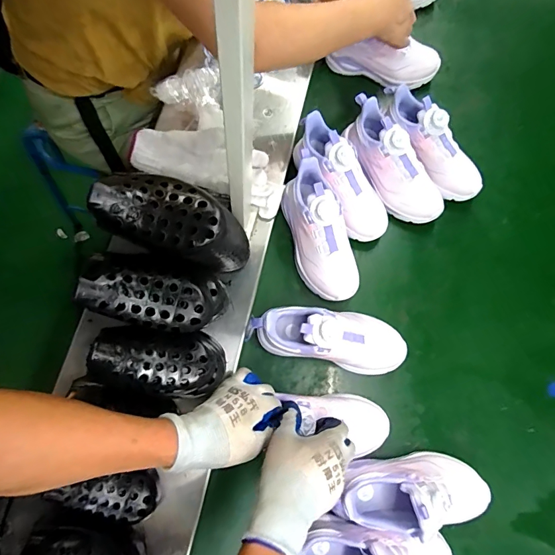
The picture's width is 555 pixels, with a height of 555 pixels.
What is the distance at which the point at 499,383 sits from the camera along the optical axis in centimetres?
62.6

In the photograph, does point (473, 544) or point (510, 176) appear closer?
point (473, 544)

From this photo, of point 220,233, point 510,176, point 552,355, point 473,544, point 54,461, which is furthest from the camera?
point 510,176

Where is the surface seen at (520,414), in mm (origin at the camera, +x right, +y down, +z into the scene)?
(376, 213, 613)

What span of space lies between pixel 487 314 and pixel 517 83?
0.492 metres

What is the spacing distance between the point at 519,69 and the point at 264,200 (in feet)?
2.011

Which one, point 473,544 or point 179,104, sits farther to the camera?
point 179,104

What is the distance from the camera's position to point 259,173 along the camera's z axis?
2.130ft

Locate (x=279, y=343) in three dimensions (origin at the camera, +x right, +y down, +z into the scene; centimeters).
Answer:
(0.2, 9.0, 54.3)

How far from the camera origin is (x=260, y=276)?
648 millimetres

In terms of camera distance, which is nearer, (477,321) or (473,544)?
(473,544)

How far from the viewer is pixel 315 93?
79.1 cm

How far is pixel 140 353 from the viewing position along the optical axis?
0.447 m

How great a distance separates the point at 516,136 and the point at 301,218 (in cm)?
48.3

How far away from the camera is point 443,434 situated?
23.39 inches

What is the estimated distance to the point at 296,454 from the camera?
1.334 feet

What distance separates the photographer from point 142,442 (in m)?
0.377

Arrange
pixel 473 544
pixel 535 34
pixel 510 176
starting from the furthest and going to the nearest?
pixel 535 34, pixel 510 176, pixel 473 544

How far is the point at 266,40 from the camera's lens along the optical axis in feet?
1.659

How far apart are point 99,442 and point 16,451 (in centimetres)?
6.4

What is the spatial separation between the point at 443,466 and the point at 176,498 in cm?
60.5

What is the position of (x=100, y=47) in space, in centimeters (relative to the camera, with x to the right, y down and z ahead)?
(-29.4, -38.2, 65.6)

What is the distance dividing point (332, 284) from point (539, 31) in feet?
2.407
